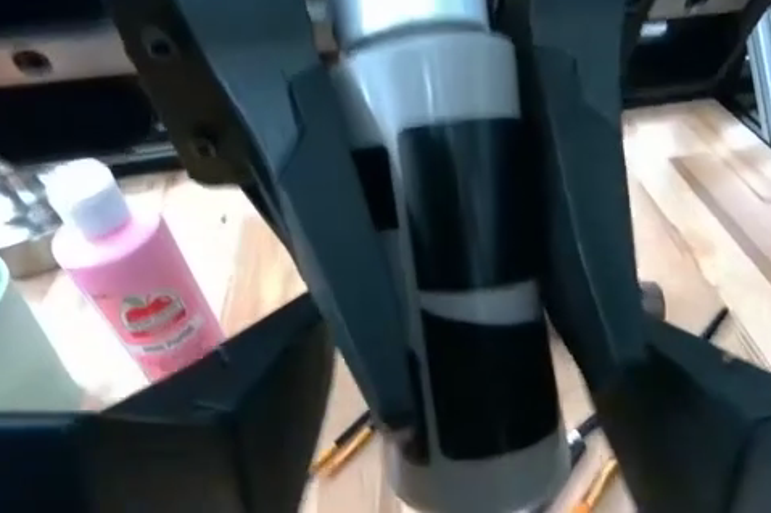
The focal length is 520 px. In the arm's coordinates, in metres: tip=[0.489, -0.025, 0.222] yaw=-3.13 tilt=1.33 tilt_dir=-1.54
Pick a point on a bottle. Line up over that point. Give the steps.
Bottle: pixel (113, 245)
Where the gripper would land: (460, 319)
Error right in the image ≈ -0.153 m
Error up in the image ≈ 0.113 m
Image right, in the arm's axes = (cos(yaw), sin(yaw)) = (cos(-3.13), sin(-3.13)) = (-1.000, -0.012)
Image up, in the arm's axes = (-sin(yaw), cos(yaw)) = (0.012, -1.000)
Move = error right × image right + error up × image up = -0.153 × (-1.000, -0.012) + 0.113 × (0.012, -1.000) = (0.154, -0.111) m
Goal = tip + move = (0.489, -0.025) + (0.154, -0.111) = (0.643, -0.136) m
Distance to move = √(0.154² + (-0.111)²) = 0.190 m
Already lined up (within 0.02 m)? 0.190 ≥ 0.02, so no
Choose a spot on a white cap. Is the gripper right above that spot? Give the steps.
White cap: pixel (84, 193)
Where the gripper would land: (460, 319)
Error right in the image ≈ -0.158 m
Error up in the image ≈ 0.118 m
Image right, in the arm's axes = (cos(yaw), sin(yaw)) = (cos(-3.13), sin(-3.13)) = (-1.000, -0.012)
Image up, in the arm's axes = (-sin(yaw), cos(yaw)) = (0.012, -1.000)
Move = error right × image right + error up × image up = -0.158 × (-1.000, -0.012) + 0.118 × (0.012, -1.000) = (0.159, -0.116) m
Goal = tip + move = (0.489, -0.025) + (0.159, -0.116) = (0.648, -0.141) m
Distance to move = √(0.159² + (-0.116)²) = 0.197 m
Lined up (within 0.02 m)? 0.197 ≥ 0.02, so no
